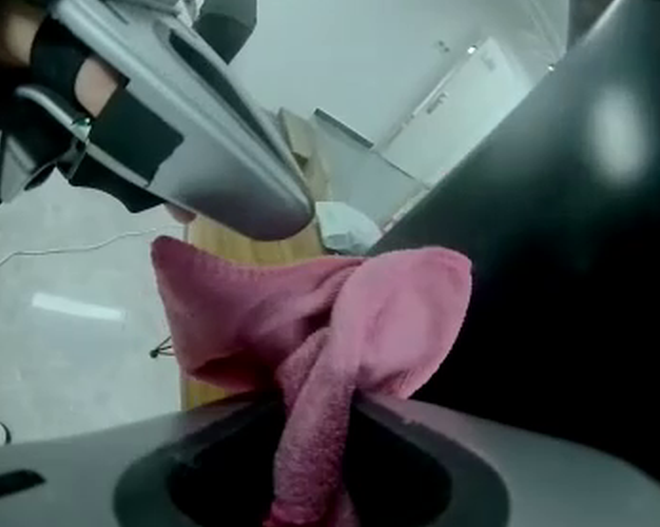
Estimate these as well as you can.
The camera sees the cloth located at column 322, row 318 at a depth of 0.11 metres.
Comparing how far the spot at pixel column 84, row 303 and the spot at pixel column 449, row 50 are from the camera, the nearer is the spot at pixel column 84, row 303.
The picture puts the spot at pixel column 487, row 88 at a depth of 3.08 metres.
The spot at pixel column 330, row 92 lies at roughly 2.84 metres from the camera.
